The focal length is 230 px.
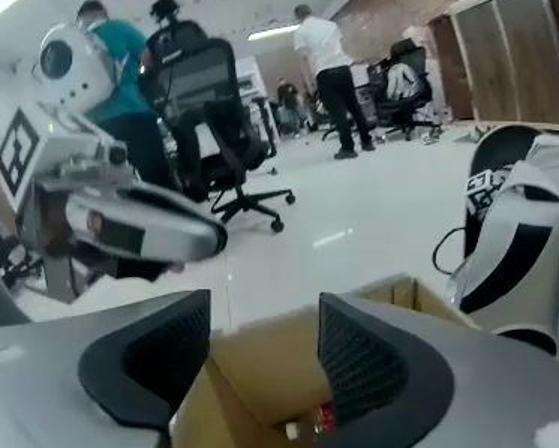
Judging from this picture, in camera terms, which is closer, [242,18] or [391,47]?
[391,47]

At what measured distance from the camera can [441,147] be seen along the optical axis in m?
1.693

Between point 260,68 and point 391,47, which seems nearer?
point 391,47

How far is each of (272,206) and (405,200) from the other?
897 millimetres

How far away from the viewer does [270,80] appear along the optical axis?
5.006 metres

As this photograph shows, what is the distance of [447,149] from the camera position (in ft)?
5.312

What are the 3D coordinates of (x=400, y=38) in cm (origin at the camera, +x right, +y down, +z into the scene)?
(194.5, -274.7, 259.3)

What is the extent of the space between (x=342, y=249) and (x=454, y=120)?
1720mm

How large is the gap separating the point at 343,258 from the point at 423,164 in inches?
46.57

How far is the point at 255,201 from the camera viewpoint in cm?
135.8

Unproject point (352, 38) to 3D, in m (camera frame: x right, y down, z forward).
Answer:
(1.526, -3.551, 3.485)

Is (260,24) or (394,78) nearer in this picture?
(394,78)

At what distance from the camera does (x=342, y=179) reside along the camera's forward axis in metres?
1.791

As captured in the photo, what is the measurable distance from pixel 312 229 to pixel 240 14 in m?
4.759

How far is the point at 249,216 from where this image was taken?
158.9cm

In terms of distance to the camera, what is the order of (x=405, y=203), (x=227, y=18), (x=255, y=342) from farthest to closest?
(x=227, y=18) > (x=405, y=203) > (x=255, y=342)

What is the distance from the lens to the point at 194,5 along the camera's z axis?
8.425 ft

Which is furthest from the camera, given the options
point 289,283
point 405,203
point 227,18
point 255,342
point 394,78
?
point 227,18

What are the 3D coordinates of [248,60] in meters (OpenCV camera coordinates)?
(-0.758, -4.182, 4.897)

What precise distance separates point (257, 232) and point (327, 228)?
1.374 ft

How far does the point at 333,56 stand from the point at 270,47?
3885 millimetres

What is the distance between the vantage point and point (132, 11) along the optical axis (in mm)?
2110

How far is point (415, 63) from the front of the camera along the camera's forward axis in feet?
6.616
